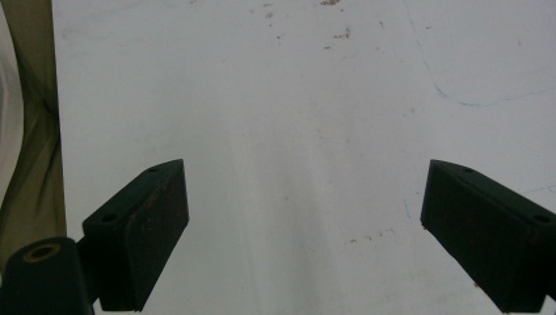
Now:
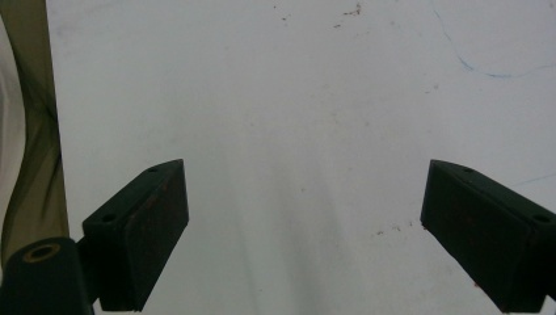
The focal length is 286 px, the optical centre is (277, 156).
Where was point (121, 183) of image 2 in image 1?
[118, 182]
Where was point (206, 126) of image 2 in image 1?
[201, 134]
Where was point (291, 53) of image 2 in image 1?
[284, 70]
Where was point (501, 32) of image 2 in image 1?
[474, 64]
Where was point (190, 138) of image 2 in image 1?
[185, 144]
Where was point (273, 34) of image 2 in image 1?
[268, 51]
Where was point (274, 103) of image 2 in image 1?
[265, 116]
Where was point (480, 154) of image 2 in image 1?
hidden
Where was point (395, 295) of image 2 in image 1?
[363, 297]
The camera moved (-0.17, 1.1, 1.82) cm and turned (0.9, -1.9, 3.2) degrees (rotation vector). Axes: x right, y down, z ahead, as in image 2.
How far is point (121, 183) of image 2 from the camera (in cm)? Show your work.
Same point in image 1: (118, 182)
Lens distortion: small
Without the rotation = (118, 182) rotated by (-0.9, 1.9, -3.2) degrees = (132, 194)
Disparity in x = 132 − 121 = 11 px
Pixels from centre = 132 − 277 = -145 px
Depth = (focal length × move right − pixels from centre × move ahead) / disparity = (286 × (-0.17) − (-145) × 1.82) / 11 = (-48.62 − (-263.9)) / 11 = 215.28 / 11 = 19.6 cm
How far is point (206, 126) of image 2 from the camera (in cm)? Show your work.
Same point in image 1: (201, 134)
Lens distortion: small
Without the rotation = (201, 134) rotated by (-0.9, 1.9, -3.2) degrees = (210, 143)
Disparity in y = 143 − 126 = 17 px
Pixels from centre = 143 − 156 = -13 px
Depth = (focal length × move down − pixels from centre × move ahead) / disparity = (286 × 1.1 − (-13) × 1.82) / 17 = (314.6 − (-23.66)) / 17 = 338.26 / 17 = 19.9 cm
